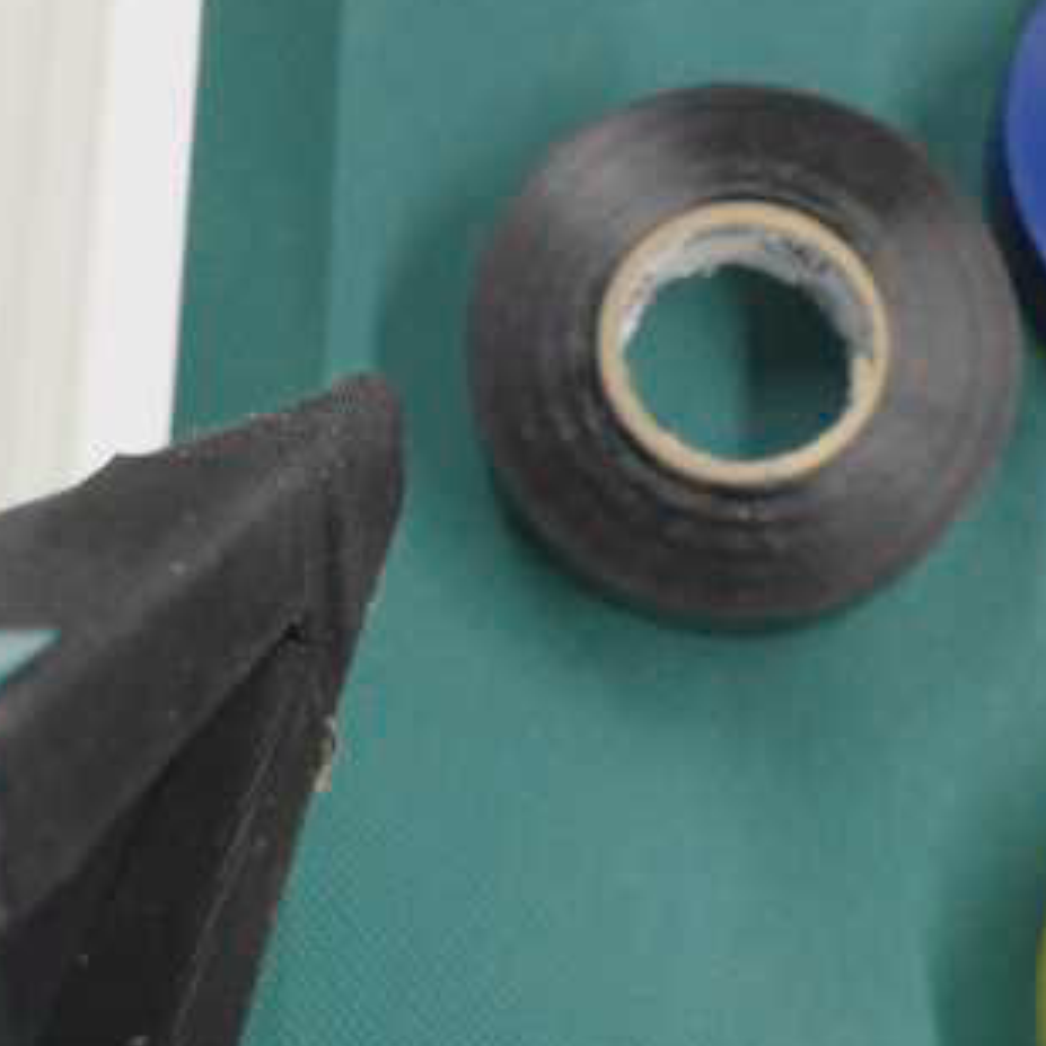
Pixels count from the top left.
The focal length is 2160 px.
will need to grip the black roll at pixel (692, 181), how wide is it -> Roughly 7.0 cm.
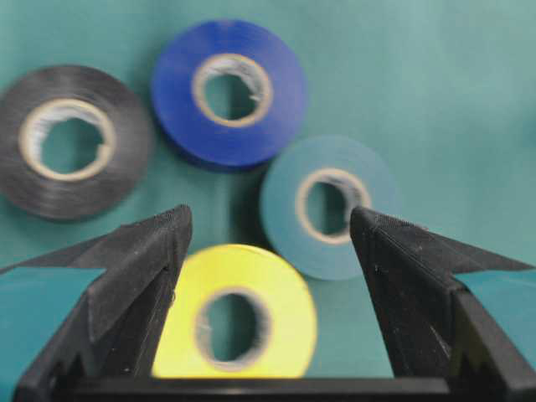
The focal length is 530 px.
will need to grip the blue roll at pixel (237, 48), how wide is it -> Roughly 7.3 cm.
